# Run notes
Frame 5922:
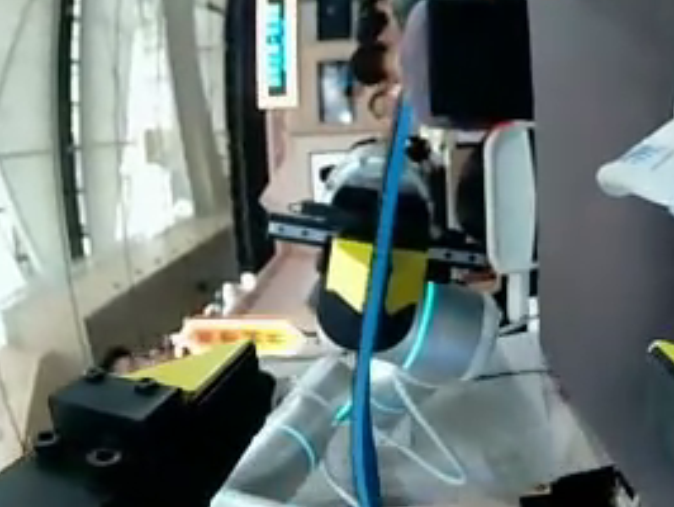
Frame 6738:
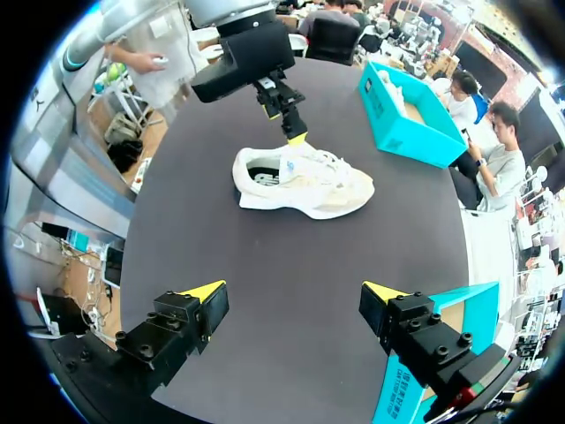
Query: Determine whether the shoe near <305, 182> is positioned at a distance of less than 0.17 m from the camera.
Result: no
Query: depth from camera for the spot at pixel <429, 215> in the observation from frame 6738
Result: approximately 0.42 m
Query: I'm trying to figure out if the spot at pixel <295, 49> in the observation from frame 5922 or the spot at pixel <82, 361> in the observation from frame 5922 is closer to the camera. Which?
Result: the spot at pixel <82, 361> in the observation from frame 5922
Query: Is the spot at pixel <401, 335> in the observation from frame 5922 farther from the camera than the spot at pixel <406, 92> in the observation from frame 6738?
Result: no
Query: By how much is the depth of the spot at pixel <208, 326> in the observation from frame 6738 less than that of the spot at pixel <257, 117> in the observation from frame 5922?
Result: 7.21 m
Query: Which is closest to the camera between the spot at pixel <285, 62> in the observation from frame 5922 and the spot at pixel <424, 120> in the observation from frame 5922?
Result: the spot at pixel <424, 120> in the observation from frame 5922
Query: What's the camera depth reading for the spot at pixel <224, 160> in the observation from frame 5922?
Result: approximately 7.46 m
